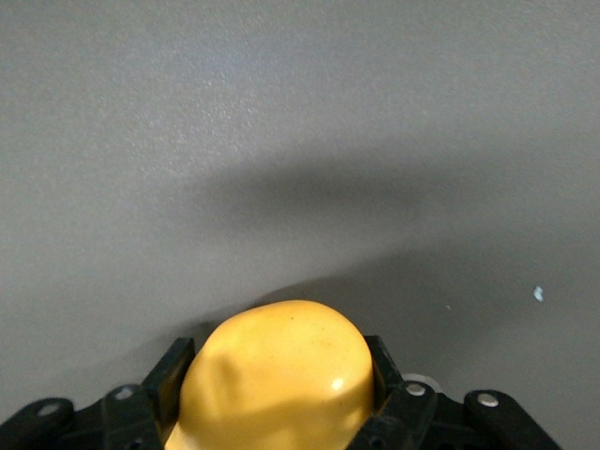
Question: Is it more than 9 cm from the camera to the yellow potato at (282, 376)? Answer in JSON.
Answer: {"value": true}

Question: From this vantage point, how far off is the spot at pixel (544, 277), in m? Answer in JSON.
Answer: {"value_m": 0.170}

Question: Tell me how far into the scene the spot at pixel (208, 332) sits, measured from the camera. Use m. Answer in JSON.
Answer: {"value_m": 0.169}

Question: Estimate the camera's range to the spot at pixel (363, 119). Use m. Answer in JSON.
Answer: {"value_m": 0.153}

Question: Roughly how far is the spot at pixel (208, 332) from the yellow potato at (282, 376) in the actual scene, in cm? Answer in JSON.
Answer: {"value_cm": 5.8}

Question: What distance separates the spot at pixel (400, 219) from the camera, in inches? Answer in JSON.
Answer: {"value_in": 6.4}

